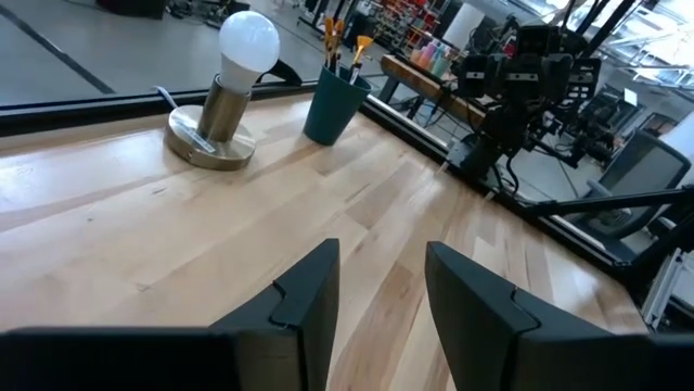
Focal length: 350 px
The lateral shift required before the jaws line up with the dark cup is 0.026 m left.
The forward distance from the fingertips along the approach axis to the dark cup is 0.423 m.
The TCP, moving up or down in the tool frame to center on the dark cup, needs to go 0.021 m up.
